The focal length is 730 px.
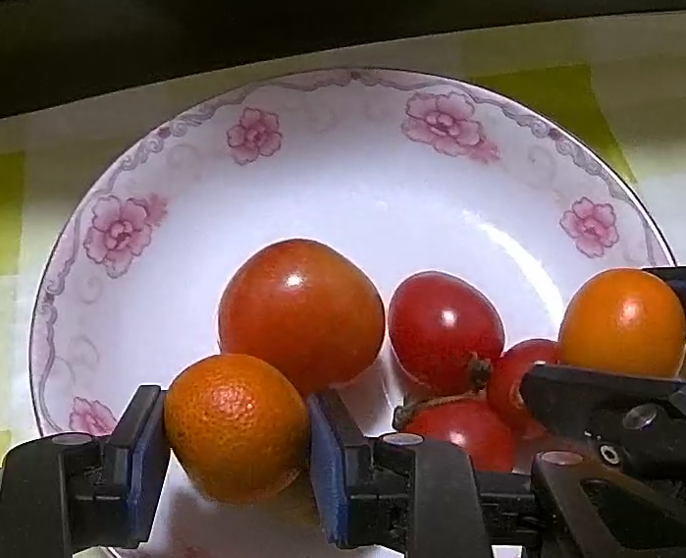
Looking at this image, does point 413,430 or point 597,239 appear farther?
point 597,239

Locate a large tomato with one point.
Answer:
(302,312)

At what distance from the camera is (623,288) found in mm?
165

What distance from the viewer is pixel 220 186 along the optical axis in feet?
0.76

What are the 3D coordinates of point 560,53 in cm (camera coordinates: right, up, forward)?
(8.7, 8.7, 27.1)

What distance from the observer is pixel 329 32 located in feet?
0.86

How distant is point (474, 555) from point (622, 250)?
0.511 ft

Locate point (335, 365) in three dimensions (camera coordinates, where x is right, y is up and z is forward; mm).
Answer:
(-2, -21, 179)

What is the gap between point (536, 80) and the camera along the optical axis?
0.891 ft

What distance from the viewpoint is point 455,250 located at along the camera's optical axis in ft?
0.75

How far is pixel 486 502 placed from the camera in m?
0.10

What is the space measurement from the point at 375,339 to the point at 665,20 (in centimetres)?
18.9

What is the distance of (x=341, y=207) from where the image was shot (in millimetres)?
236

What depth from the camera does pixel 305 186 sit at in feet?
0.78

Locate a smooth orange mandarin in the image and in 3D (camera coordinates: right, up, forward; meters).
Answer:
[623, 324], at (0.065, -0.011, 0.160)

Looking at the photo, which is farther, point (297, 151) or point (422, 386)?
point (297, 151)

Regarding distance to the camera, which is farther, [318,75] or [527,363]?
[318,75]

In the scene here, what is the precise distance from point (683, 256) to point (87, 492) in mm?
214

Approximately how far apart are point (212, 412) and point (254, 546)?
59 millimetres

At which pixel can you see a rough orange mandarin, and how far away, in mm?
(236, 442), 133 mm
